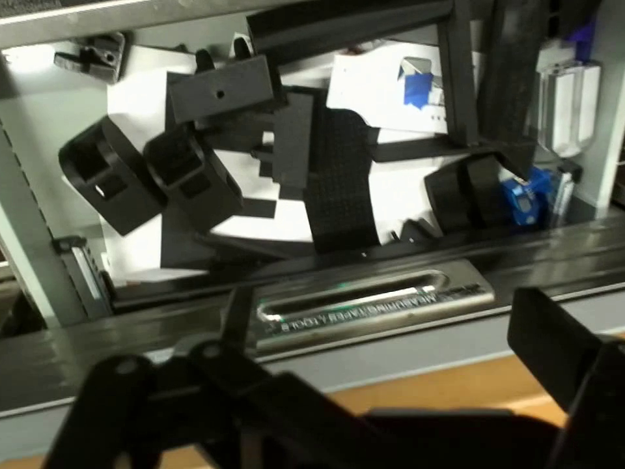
1. Where in the image can you see a similar block?
column 209, row 194
2. Where in the image do you see a chunky block, and how far from the camera (in cm)?
column 126, row 199, 37.4 cm
